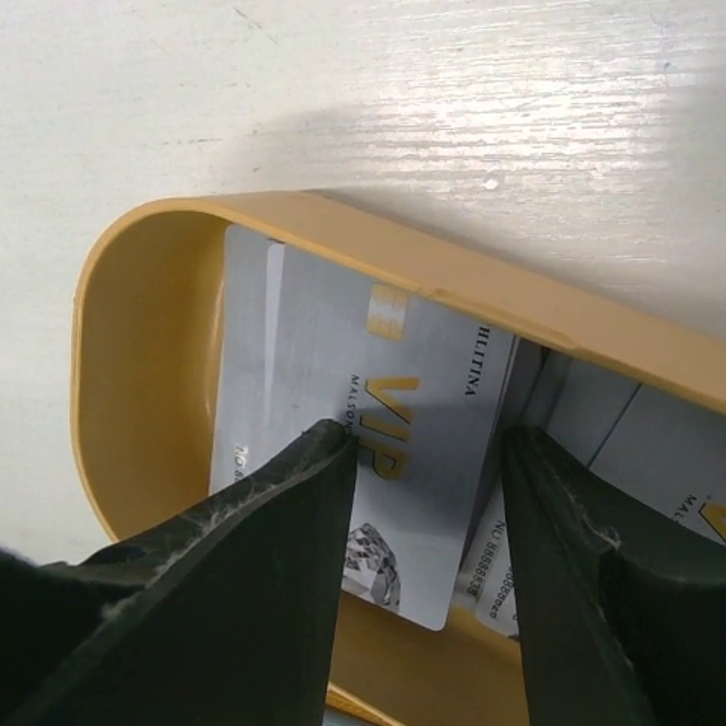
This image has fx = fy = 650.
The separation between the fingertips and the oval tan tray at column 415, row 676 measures 0.06 meters.
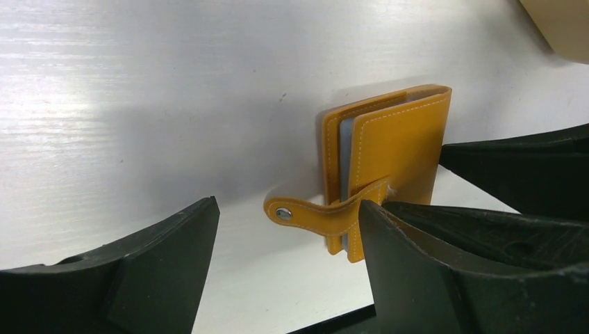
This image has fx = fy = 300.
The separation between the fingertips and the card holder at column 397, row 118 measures 0.07 meters.
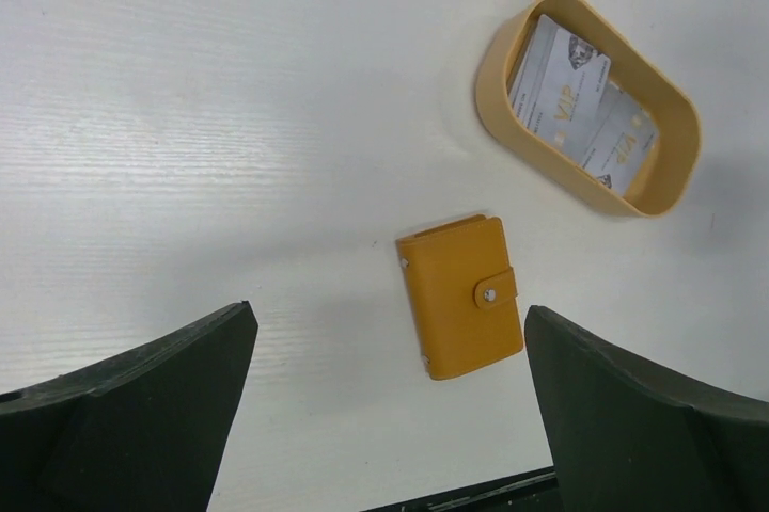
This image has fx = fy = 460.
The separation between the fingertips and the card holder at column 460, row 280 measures 0.18 meters.
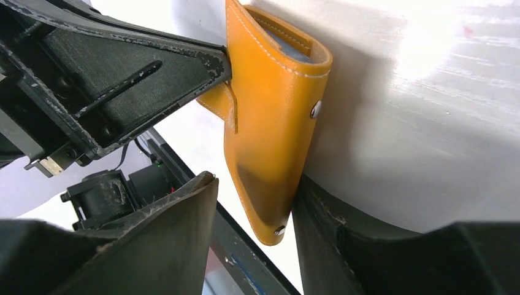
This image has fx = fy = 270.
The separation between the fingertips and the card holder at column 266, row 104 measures 0.06 meters.
